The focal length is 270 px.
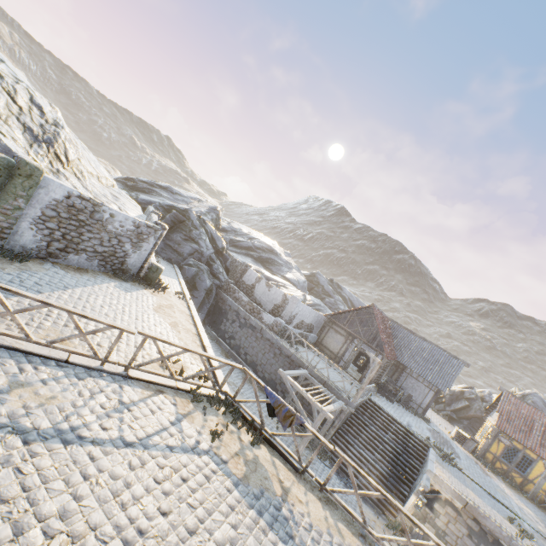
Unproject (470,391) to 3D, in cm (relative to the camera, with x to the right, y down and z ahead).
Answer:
(2214, 1325, 3061)

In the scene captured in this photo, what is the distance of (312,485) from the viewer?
756cm

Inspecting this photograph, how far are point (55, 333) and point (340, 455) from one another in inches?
328

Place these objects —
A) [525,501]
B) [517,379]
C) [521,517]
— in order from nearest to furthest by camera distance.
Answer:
[521,517] → [525,501] → [517,379]

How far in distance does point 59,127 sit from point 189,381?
18.1 meters

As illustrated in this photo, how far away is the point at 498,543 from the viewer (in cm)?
1195

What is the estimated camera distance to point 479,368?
72.1m

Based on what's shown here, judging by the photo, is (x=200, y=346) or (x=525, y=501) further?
(x=525, y=501)

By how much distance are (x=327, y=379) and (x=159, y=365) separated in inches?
470

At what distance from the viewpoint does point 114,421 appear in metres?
5.80

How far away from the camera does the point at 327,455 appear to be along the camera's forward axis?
1547 centimetres

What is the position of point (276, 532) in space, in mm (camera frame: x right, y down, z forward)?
(79, 5327, 5598)

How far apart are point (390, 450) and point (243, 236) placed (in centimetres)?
2760

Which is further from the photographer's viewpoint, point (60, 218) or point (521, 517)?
point (521, 517)

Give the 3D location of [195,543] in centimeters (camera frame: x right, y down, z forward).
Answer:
(-129, 452, 455)

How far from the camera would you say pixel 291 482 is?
7.18m

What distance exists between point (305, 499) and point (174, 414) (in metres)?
3.97

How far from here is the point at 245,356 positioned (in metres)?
20.5

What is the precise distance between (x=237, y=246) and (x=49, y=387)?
1129 inches

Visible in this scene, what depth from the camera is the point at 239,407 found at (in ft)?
28.6

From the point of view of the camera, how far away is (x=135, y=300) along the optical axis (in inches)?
470

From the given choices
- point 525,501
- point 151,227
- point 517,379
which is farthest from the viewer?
point 517,379

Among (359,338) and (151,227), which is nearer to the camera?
(151,227)
